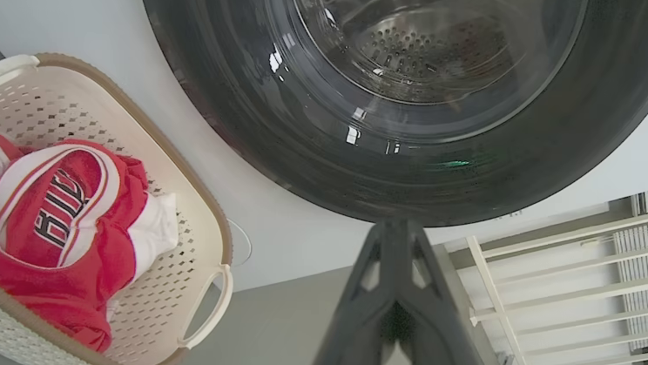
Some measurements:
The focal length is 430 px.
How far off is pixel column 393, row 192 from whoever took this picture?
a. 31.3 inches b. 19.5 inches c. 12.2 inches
b
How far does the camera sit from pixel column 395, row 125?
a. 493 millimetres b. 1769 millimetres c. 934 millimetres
a
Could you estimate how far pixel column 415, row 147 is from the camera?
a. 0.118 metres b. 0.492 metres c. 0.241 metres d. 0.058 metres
b
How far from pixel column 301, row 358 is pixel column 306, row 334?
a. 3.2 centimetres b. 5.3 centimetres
b
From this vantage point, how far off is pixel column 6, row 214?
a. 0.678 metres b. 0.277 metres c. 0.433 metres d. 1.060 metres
c
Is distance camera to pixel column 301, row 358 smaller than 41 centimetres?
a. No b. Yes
a
